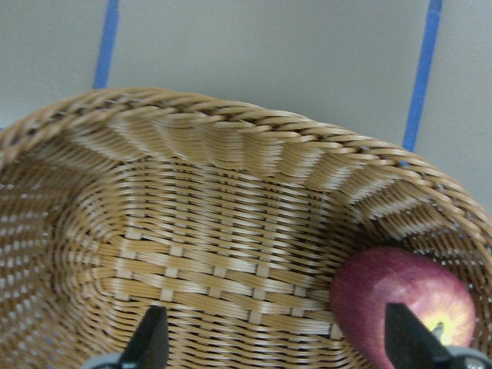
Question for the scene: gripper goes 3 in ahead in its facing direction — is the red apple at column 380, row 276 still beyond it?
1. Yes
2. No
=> 2
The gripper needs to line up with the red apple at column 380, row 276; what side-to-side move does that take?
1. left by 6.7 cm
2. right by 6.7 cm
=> 2
